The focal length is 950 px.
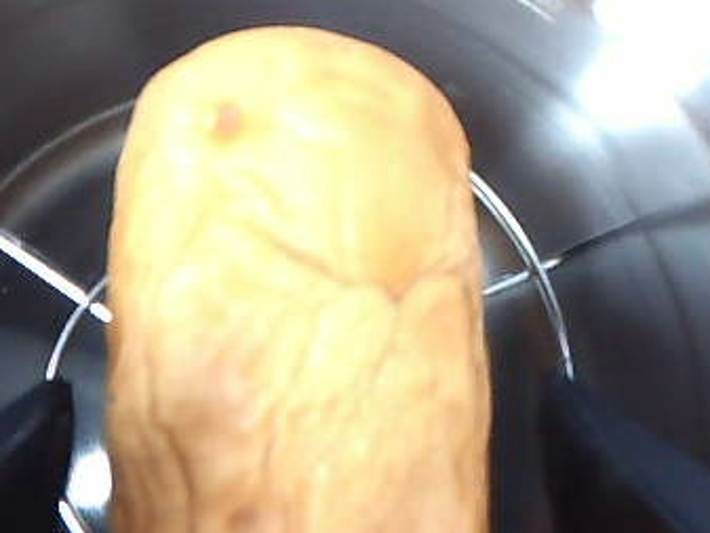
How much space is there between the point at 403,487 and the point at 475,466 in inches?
0.39

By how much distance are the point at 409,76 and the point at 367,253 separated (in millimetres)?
27

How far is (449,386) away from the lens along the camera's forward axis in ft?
0.356

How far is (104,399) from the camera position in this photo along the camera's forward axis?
159 mm

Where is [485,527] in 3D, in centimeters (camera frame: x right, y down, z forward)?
(1.4, 2.9, 11.0)

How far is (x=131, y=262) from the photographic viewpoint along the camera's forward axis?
0.109 metres

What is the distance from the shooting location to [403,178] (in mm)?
111

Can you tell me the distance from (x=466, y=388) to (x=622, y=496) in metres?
0.020

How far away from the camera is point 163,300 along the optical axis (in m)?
0.105

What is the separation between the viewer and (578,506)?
0.110 metres

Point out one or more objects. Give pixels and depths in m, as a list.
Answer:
- orange-brown potato (300, 352): 0.103 m

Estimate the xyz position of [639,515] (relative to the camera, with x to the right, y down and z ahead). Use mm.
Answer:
(27, 24, 96)

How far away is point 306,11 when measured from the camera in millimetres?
131

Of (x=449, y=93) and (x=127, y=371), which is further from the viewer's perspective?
(x=449, y=93)

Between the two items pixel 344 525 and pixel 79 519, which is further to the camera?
pixel 79 519

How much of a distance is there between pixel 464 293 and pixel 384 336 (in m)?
0.013

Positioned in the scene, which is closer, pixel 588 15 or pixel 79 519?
pixel 588 15

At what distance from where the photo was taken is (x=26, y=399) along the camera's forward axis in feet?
0.370
